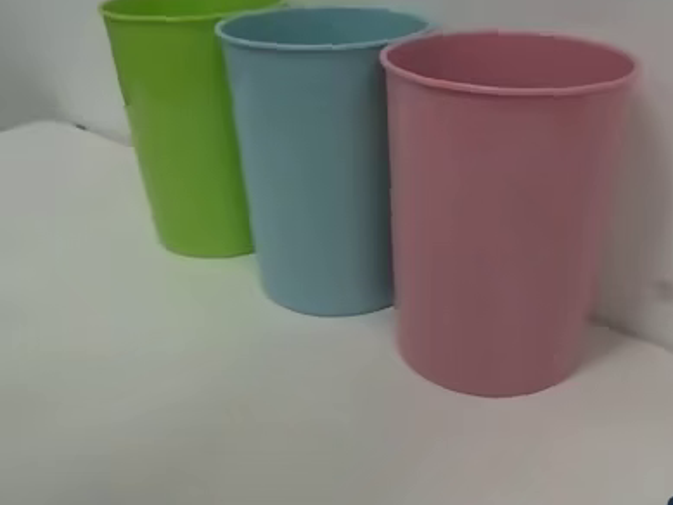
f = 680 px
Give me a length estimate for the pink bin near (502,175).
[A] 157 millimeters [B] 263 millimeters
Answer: [B] 263 millimeters
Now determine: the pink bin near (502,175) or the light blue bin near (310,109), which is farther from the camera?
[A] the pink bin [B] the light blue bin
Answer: [B] the light blue bin
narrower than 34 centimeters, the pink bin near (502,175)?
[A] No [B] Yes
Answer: [B] Yes
